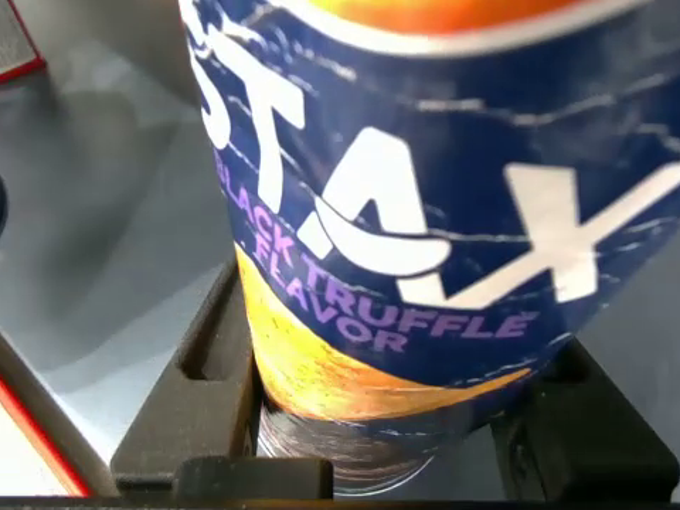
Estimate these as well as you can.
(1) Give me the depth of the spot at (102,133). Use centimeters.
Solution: It's roughly 24.7 centimeters from the lens.
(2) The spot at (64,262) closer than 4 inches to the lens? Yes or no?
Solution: no
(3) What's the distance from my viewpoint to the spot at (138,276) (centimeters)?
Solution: Close to 20.0 centimeters.
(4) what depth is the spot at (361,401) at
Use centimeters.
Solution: Somewhere near 7.0 centimeters.
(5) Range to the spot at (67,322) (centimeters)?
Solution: Around 18.5 centimeters.
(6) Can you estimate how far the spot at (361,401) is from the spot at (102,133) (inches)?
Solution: Straight line: 9.4 inches.
